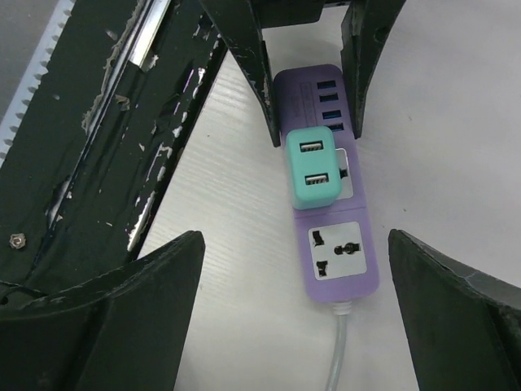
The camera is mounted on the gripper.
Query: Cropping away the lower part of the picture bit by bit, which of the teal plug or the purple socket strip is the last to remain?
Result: The purple socket strip
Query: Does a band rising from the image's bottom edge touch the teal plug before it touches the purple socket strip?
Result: Yes
